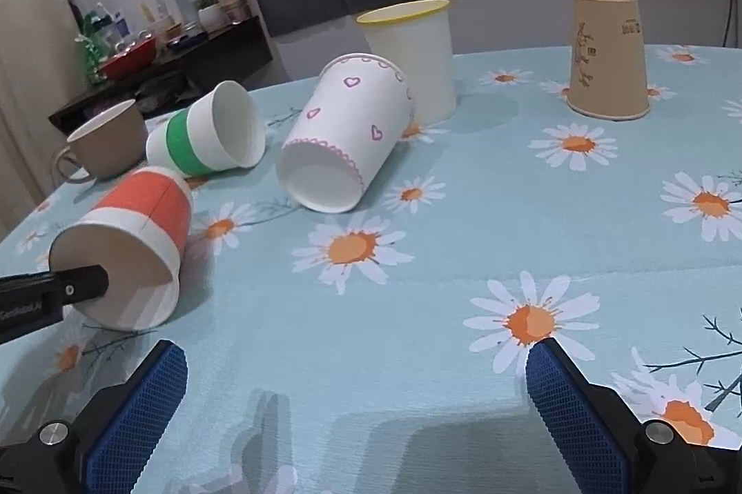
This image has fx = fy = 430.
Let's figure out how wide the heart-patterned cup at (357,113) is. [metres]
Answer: It measures about 0.056m.
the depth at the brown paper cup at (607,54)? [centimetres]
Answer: Estimated at 23.8cm.
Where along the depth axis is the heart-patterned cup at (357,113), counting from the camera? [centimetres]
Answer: The depth is 23.9cm.
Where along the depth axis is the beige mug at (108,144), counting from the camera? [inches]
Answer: It's 16.7in away.
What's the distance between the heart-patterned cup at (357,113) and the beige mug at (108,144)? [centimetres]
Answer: Roughly 33.7cm in a straight line.
